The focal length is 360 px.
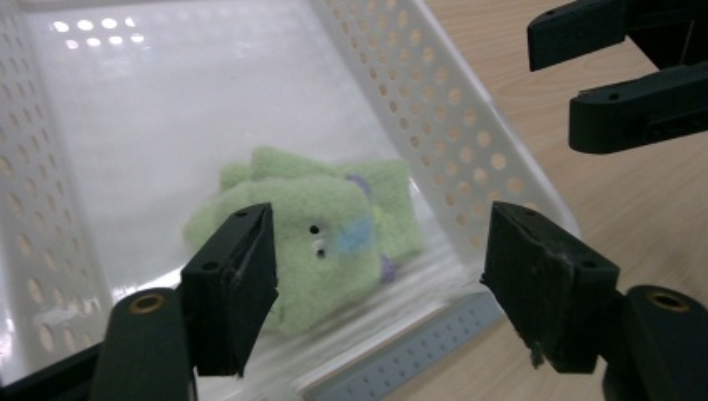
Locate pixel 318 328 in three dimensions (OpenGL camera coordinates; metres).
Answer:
(-0.019, -0.068, -0.193)

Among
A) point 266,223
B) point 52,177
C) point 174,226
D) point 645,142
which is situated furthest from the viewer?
point 174,226

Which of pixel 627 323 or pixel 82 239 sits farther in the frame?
pixel 82 239

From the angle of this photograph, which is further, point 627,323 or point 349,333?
point 349,333

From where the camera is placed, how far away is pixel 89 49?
22.2 cm

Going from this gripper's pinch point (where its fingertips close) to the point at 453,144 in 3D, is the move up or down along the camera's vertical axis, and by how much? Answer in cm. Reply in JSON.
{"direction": "up", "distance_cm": 4.1}

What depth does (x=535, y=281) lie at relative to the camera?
0.077 m

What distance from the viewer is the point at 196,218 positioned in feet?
0.536

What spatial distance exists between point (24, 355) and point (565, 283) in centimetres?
12.9

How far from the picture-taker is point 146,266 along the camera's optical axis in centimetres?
18.4

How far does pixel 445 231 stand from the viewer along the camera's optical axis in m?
0.243

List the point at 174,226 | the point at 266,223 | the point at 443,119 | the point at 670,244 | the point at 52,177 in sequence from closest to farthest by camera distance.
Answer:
1. the point at 266,223
2. the point at 52,177
3. the point at 174,226
4. the point at 443,119
5. the point at 670,244

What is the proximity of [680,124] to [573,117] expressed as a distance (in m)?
0.032

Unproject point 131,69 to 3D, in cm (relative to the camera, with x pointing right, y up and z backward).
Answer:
(-14.0, 8.3, -22.6)

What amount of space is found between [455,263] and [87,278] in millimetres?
200

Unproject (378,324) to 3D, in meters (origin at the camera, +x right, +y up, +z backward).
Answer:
(0.014, -0.070, -0.204)

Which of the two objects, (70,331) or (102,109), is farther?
(102,109)

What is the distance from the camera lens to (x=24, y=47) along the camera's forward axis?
0.192m

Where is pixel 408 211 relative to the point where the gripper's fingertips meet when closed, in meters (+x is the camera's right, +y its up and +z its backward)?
(0.020, 0.002, -0.087)

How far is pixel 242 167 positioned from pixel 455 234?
0.453ft

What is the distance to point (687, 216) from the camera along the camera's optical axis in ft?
1.081

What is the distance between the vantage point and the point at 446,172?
23.0 centimetres

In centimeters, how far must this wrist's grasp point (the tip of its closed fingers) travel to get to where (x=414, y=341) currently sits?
4.3

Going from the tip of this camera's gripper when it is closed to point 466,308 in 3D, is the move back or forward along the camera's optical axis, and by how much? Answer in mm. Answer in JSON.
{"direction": "forward", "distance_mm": 21}

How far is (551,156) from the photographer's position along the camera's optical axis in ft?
1.020

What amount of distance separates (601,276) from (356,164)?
0.480 feet

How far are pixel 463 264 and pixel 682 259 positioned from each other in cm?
21.7
